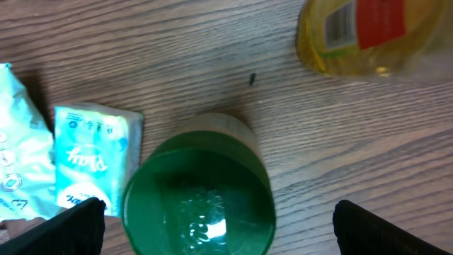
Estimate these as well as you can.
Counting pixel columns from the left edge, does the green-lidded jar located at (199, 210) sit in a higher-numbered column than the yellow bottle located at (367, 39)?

No

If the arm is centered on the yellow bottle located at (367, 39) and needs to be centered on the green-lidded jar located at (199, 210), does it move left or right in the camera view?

Left

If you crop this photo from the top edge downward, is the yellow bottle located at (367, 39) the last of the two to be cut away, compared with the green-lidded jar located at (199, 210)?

No

